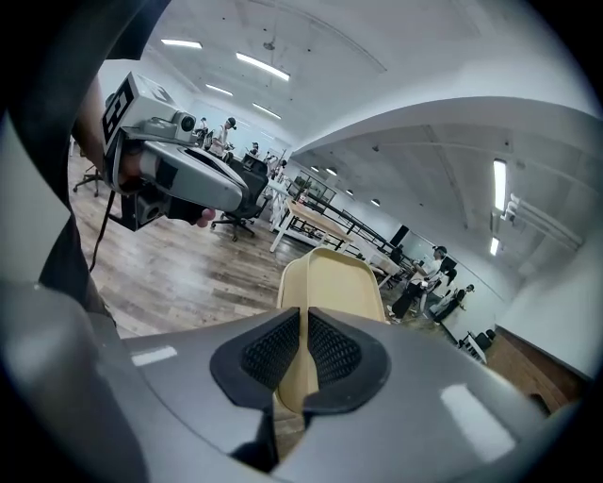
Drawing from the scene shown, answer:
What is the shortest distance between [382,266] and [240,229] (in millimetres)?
2777

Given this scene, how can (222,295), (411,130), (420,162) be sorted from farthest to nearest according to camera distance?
(420,162) > (411,130) > (222,295)

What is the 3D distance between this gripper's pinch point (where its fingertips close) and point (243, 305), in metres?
1.276

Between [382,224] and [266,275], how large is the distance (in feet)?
17.604

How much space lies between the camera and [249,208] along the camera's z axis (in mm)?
1733

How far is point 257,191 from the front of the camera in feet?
5.215

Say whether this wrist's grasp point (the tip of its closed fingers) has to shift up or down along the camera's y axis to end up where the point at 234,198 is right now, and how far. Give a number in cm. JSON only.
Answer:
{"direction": "up", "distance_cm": 8.6}

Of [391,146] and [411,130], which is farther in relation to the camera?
[391,146]

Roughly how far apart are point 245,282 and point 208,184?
1457 millimetres

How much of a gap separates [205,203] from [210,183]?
0.017 meters

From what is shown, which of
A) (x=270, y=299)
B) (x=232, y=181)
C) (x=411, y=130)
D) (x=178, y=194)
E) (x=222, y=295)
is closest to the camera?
(x=178, y=194)

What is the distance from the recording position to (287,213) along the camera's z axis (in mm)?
2964

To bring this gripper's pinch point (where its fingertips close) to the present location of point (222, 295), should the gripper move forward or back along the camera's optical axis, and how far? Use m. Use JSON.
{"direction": "forward", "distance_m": 0.991}

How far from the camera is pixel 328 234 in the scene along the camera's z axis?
116.00 inches

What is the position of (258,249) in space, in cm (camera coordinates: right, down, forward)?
(-62.6, 16.3, 198.8)

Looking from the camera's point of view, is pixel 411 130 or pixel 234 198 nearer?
pixel 234 198

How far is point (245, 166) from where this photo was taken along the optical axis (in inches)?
53.87

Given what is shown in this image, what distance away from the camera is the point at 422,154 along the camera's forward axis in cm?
226.6

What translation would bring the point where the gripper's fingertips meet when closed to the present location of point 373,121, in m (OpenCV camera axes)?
(0.789, -1.335, 1.095)

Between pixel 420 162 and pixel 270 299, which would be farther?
pixel 420 162

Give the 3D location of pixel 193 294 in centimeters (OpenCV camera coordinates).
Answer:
(-87.4, 45.6, 93.9)

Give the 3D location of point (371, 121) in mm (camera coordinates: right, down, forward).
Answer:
(769, -1294, 1218)

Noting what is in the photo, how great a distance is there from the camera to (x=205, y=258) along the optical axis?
131.8 cm

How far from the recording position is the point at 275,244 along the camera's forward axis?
2096mm

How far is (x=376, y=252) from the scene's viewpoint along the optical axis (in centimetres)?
261.6

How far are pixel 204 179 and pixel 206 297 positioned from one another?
1.268 meters

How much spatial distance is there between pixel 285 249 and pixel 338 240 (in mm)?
1509
